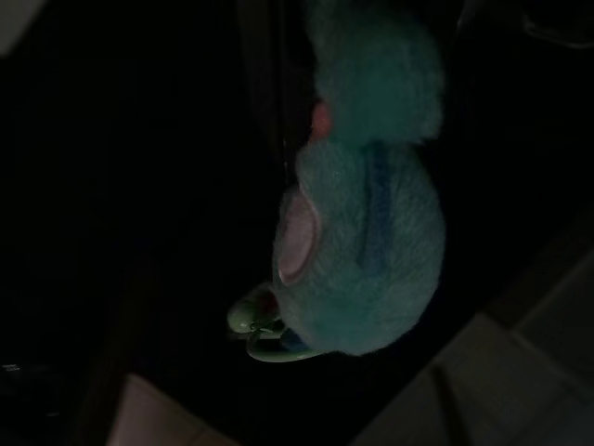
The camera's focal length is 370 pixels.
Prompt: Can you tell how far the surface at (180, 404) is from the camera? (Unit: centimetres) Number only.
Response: 85.6

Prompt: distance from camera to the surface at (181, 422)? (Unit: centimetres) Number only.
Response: 86.2

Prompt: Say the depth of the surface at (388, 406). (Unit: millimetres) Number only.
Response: 905

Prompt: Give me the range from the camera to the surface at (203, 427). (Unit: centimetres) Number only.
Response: 86.8

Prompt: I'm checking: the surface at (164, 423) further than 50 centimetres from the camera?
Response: Yes.

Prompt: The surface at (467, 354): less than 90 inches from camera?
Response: Yes.

